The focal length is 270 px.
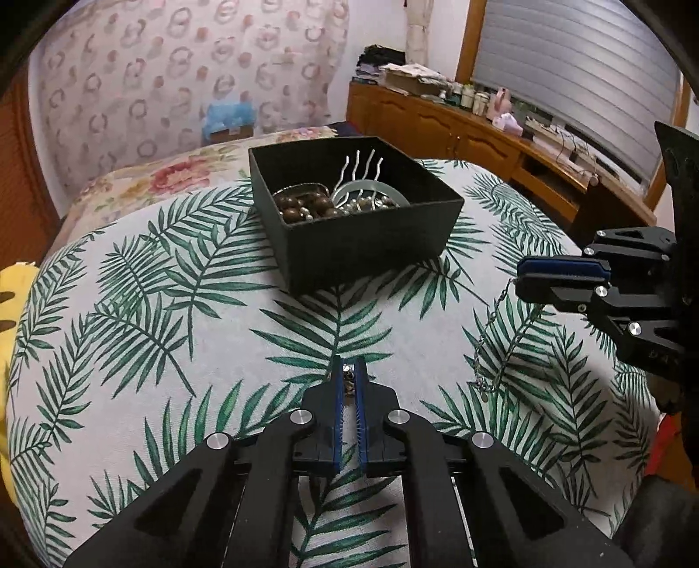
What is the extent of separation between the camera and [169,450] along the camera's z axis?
99mm

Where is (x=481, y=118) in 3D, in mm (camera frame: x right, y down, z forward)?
(762, -1038, 1165)

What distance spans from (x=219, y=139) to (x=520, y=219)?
5.843 ft

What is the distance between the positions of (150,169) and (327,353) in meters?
1.27

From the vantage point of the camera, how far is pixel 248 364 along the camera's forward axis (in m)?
0.14

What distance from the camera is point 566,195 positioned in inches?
33.36

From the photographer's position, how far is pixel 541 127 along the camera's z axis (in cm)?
102.6

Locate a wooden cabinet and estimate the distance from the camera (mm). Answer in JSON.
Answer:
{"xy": [459, 127], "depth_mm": 1141}

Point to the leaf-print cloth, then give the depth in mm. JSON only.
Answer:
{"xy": [175, 306], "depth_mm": 153}

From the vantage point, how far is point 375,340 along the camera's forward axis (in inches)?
6.17

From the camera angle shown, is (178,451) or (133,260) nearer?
(178,451)

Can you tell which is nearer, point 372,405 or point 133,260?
point 372,405

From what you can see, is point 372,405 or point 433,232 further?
point 433,232

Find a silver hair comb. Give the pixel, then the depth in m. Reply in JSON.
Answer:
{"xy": [355, 169], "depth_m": 0.239}

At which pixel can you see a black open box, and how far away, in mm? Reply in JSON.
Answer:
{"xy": [363, 238], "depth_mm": 154}

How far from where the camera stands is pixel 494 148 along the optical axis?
102.7 cm

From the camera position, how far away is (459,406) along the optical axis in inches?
5.28

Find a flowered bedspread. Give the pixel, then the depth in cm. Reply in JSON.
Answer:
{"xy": [175, 171], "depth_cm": 84.7}

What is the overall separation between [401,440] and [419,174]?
0.645 feet

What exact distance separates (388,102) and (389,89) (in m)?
0.10

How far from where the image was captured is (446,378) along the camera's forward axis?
0.476ft

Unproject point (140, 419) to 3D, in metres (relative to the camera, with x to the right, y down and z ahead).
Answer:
(-0.116, 0.067, 0.104)
